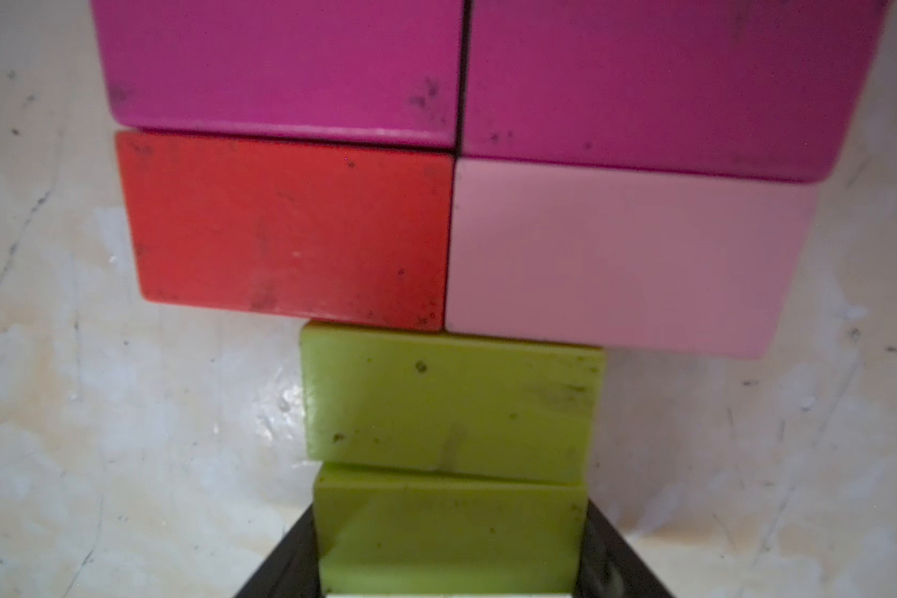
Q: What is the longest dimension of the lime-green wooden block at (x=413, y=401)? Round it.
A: 6 cm
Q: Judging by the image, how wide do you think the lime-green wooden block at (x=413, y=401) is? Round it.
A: 3 cm
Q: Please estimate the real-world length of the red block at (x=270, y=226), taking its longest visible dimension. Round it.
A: 6 cm
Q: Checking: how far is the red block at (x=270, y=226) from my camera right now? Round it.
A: 7 cm
